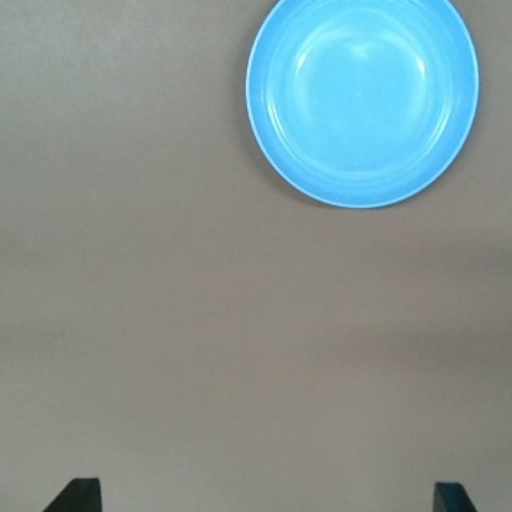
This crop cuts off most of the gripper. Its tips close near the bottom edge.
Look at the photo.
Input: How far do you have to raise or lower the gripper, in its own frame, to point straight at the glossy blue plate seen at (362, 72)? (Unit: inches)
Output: 8.2 in up
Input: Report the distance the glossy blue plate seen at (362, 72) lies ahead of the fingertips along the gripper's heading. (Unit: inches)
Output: 13.8 in
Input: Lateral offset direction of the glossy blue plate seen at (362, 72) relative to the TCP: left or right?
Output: right
